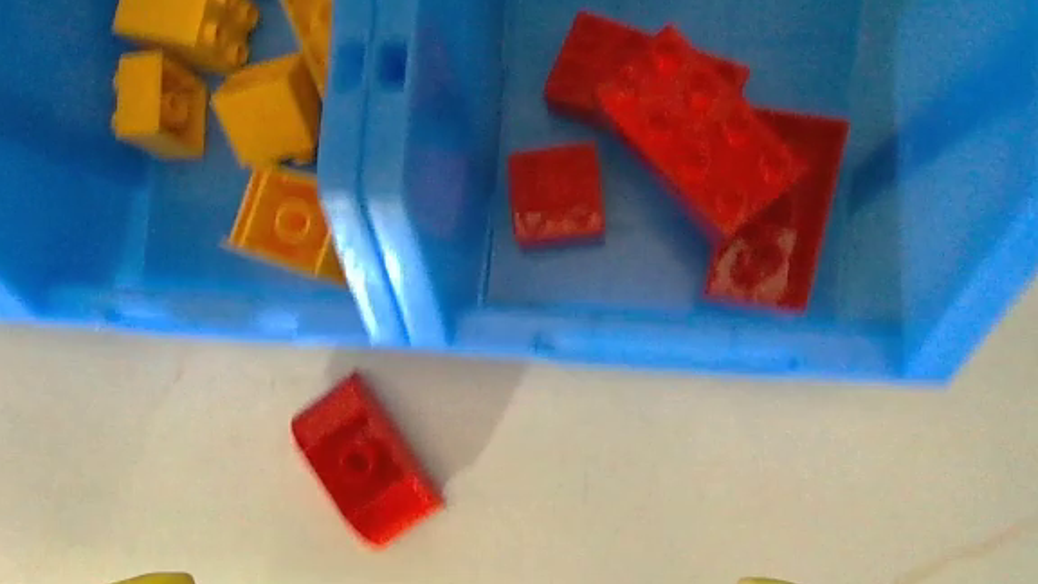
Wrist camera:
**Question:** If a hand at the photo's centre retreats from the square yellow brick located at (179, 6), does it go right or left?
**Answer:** Right

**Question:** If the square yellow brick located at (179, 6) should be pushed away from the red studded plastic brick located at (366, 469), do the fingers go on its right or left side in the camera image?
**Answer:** Right

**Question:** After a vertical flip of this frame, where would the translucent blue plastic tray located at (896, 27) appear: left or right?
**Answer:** Right

